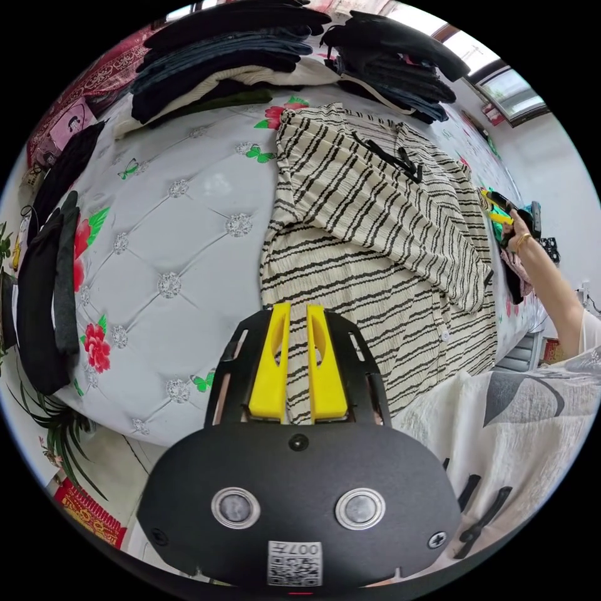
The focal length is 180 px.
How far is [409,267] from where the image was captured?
24.6 cm

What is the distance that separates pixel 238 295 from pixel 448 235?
41.3 cm

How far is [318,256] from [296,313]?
0.080 meters

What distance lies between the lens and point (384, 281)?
243 mm

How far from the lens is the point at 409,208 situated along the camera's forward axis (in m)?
0.243

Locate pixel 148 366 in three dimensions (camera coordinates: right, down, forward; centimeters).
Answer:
(-21.7, 8.5, 18.4)

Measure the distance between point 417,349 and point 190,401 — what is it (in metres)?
0.359

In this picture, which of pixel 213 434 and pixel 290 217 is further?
pixel 290 217

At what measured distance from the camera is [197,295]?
0.203 metres

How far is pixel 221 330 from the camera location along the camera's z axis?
209 millimetres

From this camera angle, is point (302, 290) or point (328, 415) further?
point (302, 290)

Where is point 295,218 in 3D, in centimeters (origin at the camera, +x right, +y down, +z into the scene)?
(-0.7, -11.5, 21.5)

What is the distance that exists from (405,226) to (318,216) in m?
0.149

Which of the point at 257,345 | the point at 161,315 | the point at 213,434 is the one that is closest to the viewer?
the point at 213,434

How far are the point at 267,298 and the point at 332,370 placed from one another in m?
0.156

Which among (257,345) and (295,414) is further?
(295,414)

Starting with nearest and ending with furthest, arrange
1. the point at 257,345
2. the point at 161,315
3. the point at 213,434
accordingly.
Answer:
the point at 213,434, the point at 257,345, the point at 161,315

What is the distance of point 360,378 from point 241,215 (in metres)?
0.235

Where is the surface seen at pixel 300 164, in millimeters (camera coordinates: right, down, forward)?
(-1, -206, 210)

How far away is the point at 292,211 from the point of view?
21.4 cm

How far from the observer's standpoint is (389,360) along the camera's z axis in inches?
9.53

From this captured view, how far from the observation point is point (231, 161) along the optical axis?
20.9cm

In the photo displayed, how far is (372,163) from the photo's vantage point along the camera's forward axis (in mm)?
232
